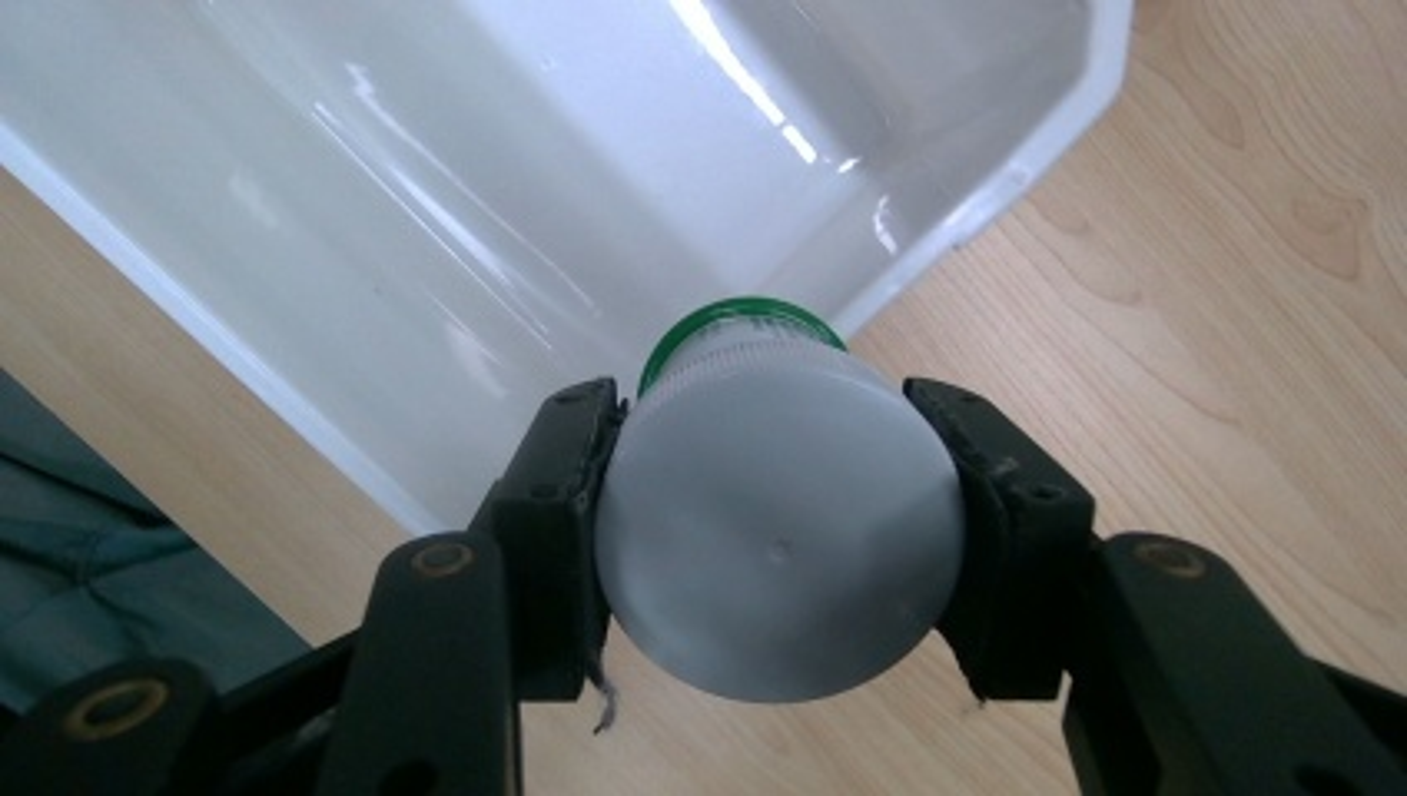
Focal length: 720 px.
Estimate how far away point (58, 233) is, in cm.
27.3
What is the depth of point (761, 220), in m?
0.262
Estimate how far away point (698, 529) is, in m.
0.080
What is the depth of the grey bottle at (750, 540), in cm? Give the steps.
True size ≈ 4.1 cm
Edge pixels: (641, 650), (899, 392)
Size in pixels = √((899 − 641)² + (650 − 392)²) = 365 px
Distance = focal length × true size ÷ size in pixels = 720 × 4.1 ÷ 365 = 8.1 cm
